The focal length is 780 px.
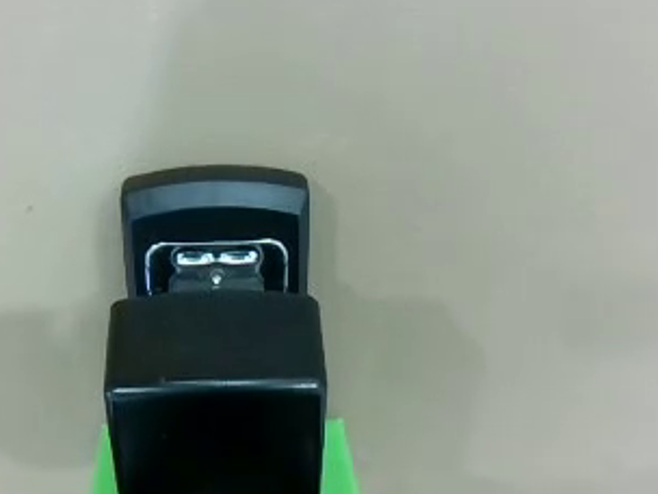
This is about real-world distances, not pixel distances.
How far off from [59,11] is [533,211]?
0.094 m

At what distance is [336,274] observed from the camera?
147 millimetres

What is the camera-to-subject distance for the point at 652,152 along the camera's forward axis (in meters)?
0.147

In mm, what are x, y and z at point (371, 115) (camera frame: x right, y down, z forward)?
(8, -23, 136)

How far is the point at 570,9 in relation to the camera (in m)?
0.134

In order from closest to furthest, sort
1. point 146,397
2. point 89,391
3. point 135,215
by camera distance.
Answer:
point 146,397
point 135,215
point 89,391

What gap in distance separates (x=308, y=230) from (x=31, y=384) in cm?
6.4

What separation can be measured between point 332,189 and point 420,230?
0.019 m

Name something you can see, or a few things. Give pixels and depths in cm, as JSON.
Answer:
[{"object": "black stapler", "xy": [215, 341], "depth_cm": 9.8}]

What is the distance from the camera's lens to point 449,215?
0.146m

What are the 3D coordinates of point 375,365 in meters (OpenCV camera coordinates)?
(0.010, 0.023, 0.156)

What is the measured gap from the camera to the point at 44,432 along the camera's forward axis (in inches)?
6.01

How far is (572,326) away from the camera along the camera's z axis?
159 mm

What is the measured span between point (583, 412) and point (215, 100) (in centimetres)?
10.5

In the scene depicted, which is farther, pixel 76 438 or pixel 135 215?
pixel 76 438

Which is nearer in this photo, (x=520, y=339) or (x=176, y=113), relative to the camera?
(x=176, y=113)

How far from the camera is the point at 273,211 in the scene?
13.2 cm

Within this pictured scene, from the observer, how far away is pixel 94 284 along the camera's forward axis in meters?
0.141
